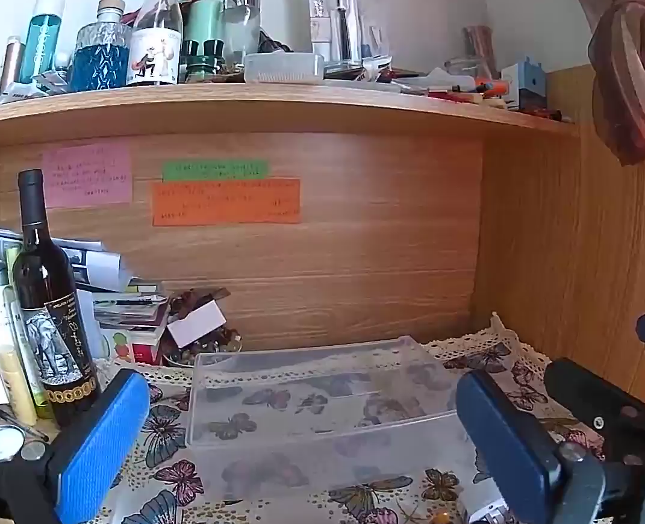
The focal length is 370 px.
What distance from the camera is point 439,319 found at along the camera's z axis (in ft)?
2.051

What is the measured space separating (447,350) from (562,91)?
1.362 ft

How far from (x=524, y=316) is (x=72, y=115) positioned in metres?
0.620

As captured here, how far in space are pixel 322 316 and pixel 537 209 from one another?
362mm

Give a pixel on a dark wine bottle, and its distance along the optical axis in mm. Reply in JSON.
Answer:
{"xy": [53, 312], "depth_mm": 287}

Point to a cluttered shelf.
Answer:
(243, 110)

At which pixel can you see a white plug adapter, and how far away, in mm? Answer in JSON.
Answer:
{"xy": [489, 511], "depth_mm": 227}

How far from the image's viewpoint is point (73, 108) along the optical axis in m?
0.235

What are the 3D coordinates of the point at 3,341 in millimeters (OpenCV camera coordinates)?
(-364, 91, 300)

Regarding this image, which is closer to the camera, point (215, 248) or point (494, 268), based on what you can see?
point (215, 248)

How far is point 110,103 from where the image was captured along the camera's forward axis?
0.243 metres

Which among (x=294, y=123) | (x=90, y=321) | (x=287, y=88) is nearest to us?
(x=287, y=88)

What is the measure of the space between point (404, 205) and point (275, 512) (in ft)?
1.504

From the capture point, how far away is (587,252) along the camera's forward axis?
0.378m

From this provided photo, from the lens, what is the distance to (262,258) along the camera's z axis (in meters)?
0.527

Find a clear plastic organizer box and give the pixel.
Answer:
(320, 402)

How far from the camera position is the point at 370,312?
23.15 inches

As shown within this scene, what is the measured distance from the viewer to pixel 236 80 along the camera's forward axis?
0.921 feet

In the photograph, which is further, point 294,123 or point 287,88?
point 294,123

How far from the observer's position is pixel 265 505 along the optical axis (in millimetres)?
262

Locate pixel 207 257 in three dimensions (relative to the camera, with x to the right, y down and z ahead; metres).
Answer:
(-0.162, -0.007, 0.505)
